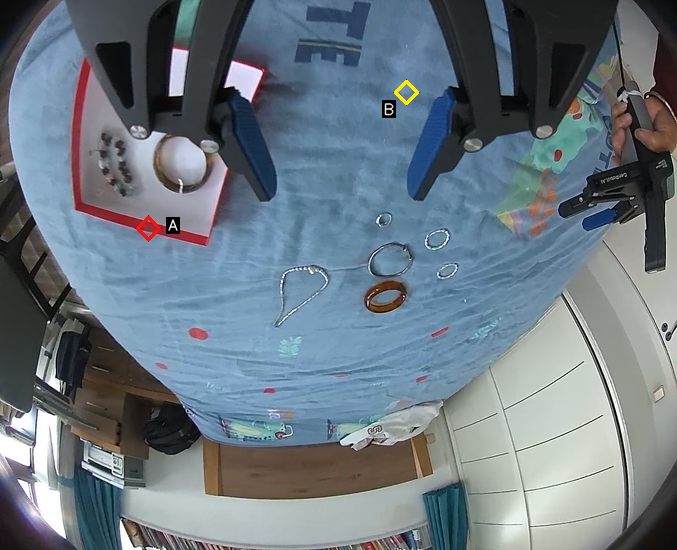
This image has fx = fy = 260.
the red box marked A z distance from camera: 9.6 inches
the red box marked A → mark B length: 12.8 inches
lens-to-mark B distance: 8.6 inches
